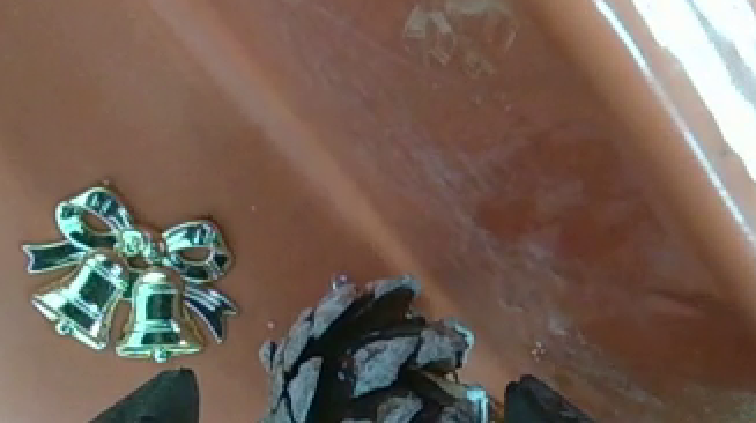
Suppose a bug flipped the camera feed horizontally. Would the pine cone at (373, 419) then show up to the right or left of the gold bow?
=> left
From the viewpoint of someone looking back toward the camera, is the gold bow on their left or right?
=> right
